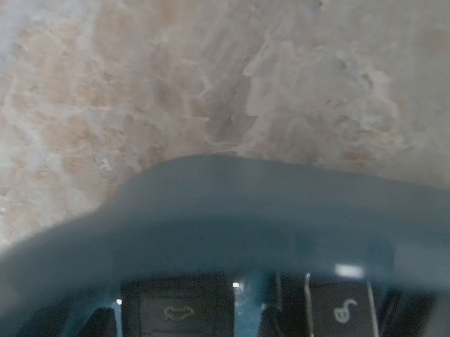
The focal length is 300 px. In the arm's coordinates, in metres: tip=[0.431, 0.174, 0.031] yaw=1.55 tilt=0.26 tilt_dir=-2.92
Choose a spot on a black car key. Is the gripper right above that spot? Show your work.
Black car key: pixel (176, 332)
Where the gripper would land: (188, 316)
Error right in the picture ≈ -0.002 m
Error up in the picture ≈ 0.008 m, after correcting for the viewing angle (in raw pixels, the point is below the landing spot)
Picture right, in the arm's axes = (cos(yaw), sin(yaw)) = (cos(1.55), sin(1.55)) = (0.021, 1.000)
Picture up, in the arm's axes = (-sin(yaw), cos(yaw)) = (-1.000, 0.021)
Move = error right × picture right + error up × picture up = -0.002 × (0.021, 1.000) + 0.008 × (-1.000, 0.021) = (-0.008, -0.002) m
Goal = tip + move = (0.431, 0.174) + (-0.008, -0.002) = (0.423, 0.172) m
Length of the move = √((-0.008)² + (-0.002)²) = 0.008 m
Lined up (within 0.02 m)? 0.008 < 0.02, so yes
